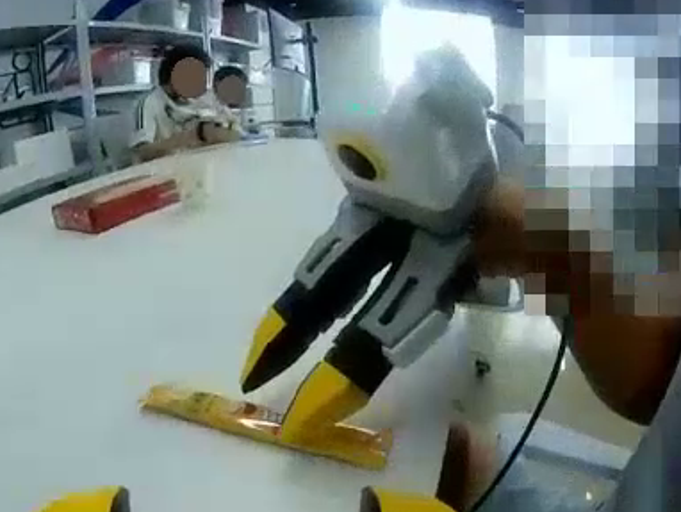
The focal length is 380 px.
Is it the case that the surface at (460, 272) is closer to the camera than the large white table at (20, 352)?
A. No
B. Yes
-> B.
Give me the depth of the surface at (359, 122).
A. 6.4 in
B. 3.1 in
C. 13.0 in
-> A.
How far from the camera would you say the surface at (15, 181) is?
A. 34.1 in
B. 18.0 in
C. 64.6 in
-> C.
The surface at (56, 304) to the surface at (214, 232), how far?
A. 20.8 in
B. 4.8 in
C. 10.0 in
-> C.
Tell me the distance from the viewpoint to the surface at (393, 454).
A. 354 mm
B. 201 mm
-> B.
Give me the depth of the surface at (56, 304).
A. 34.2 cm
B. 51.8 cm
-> A.
